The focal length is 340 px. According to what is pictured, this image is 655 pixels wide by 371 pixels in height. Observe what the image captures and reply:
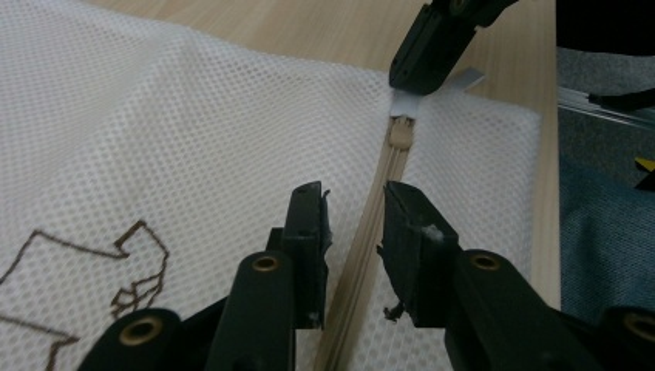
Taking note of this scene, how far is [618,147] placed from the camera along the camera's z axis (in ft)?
3.574

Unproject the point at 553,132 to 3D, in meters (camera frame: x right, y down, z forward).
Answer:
(0.127, -0.030, 0.187)

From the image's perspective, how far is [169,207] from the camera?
151mm

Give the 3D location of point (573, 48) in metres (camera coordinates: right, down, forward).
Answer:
(0.926, -0.515, 1.250)

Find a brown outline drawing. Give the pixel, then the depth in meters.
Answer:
(93, 271), 0.134 meters

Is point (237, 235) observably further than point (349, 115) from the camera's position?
No

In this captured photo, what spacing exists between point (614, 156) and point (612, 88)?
1.107ft

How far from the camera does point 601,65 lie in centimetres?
129.0

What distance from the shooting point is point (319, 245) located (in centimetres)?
7.9

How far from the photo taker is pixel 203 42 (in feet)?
0.657

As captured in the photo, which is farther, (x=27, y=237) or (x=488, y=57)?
(x=488, y=57)

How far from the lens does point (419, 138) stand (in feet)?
0.553

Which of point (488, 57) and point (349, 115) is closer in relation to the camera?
point (349, 115)

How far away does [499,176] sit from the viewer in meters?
0.160

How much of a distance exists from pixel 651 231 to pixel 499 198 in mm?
120

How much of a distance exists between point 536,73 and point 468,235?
13.3 centimetres

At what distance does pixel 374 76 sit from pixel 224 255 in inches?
4.91

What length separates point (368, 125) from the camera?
173 millimetres
